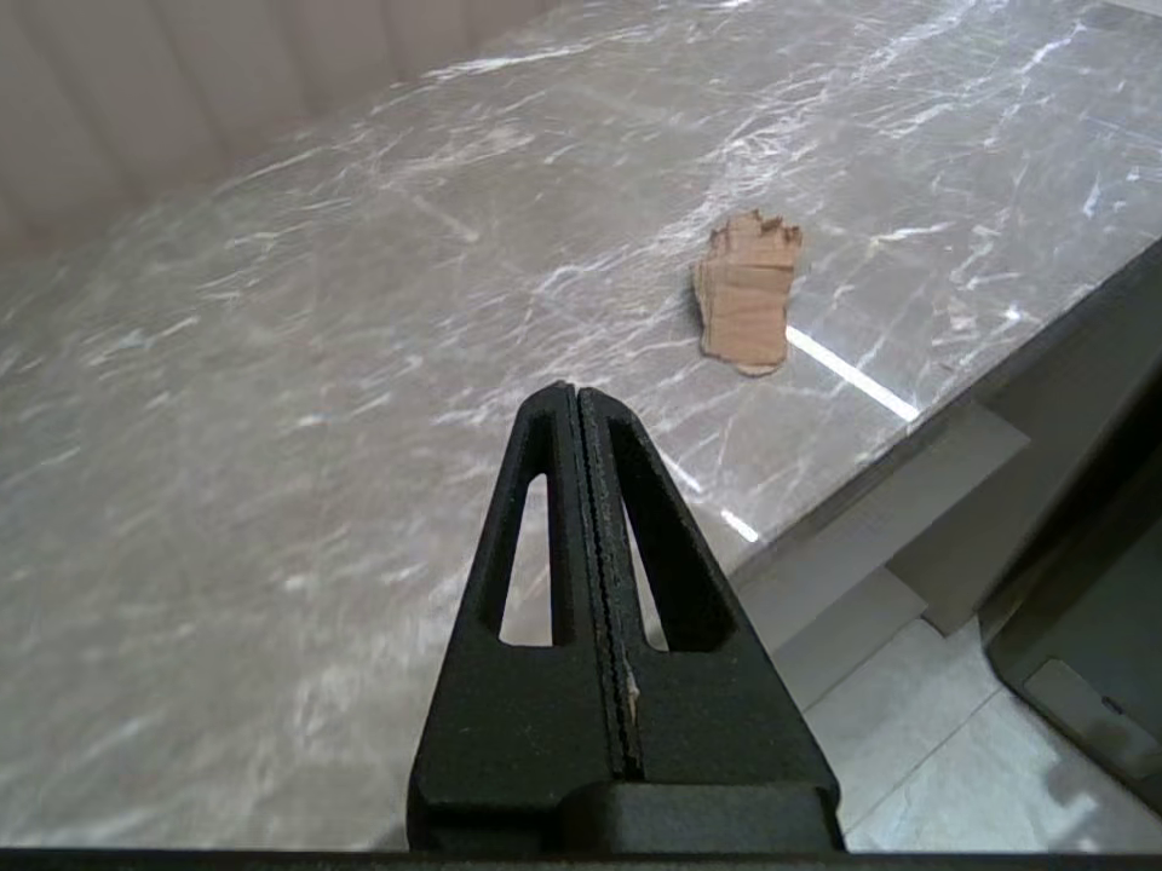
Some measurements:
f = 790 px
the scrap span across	0.051m
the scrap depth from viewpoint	0.415m
